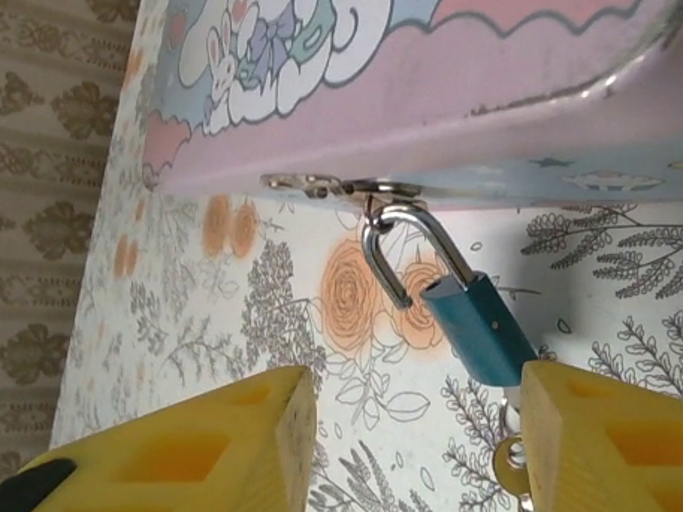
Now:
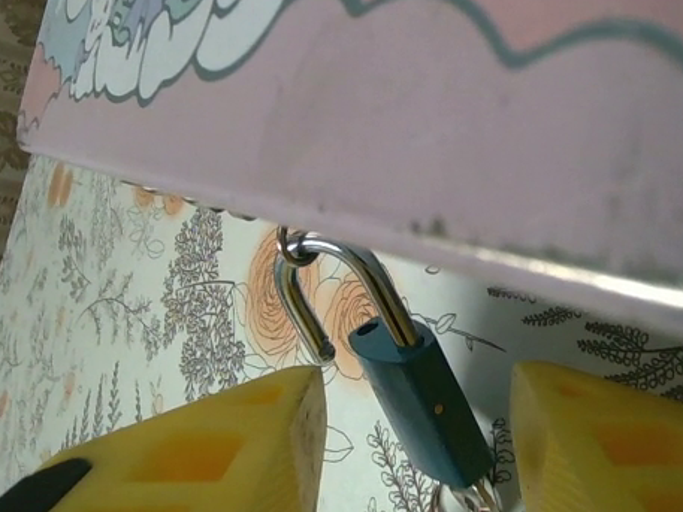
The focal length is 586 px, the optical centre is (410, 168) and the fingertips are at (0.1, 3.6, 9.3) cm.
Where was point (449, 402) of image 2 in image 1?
[502, 319]
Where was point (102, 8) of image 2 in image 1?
[225, 70]
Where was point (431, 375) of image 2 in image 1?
[487, 299]
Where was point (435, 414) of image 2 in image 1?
[493, 329]
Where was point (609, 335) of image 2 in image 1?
[614, 260]
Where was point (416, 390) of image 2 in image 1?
[477, 308]
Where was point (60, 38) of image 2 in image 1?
[179, 101]
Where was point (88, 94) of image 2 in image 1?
[226, 127]
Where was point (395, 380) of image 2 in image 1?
[459, 311]
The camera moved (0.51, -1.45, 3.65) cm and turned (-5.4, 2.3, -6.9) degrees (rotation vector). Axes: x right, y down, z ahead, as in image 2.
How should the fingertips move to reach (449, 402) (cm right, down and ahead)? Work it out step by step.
In image 1: (502, 319)
Lens distortion: small
Without the rotation = (502, 319) rotated by (5.4, -2.3, 6.9) degrees = (461, 269)
Parallax in y = 269 − 402 = -133 px
Pixels from centre = 269 − 168 = 101 px
Depth = (focal length × move down − pixels from centre × move ahead) / parallax = (586 × (-1.45) − 101 × 3.65) / (-133) = (-849.7 − 368.65) / (-133) = -1218.35 / (-133) = 9.2 cm
Right of the camera = (x − centre x) × depth / focal length = (449 − 410) × 9.2 / 586 = 0.6 cm
Down from the camera = (y − centre y) × depth / focal length = (402 − 168) × 9.2 / 586 = 3.7 cm
Offset = (right, down, depth) − fingertips = (0.6, 3.7, 9.2) − (0.1, 3.6, 9.3) = (0.5, 0.1, -0.1) cm
Between the fingers? yes
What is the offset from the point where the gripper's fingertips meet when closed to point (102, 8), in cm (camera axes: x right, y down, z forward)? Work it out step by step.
In image 1: (225, 70)
Lens distortion: small
Without the rotation = (225, 70) rotated by (5.4, -2.3, 6.9) degrees = (211, -13)
Parallax in x = 211 − 102 = 109 px
Pixels from centre = 211 − 410 = -199 px
Depth = (focal length × move right − pixels from centre × move ahead) / parallax = (586 × 0.51 − (-199) × 3.65) / 109 = (298.86 − (-726.35)) / 109 = 1025.21 / 109 = 9.4 cm
Right of the camera = (x − centre x) × depth / focal length = (102 − 410) × 9.4 / 586 = -4.9 cm
Down from the camera = (y − centre y) × depth / focal length = (8 − 168) × 9.4 / 586 = -2.6 cm
Offset = (right, down, depth) − fingertips = (-4.9, -2.6, 9.4) − (0.1, 3.6, 9.3) = (-5.0, -6.2, 0.1) cm
Between the fingers? no
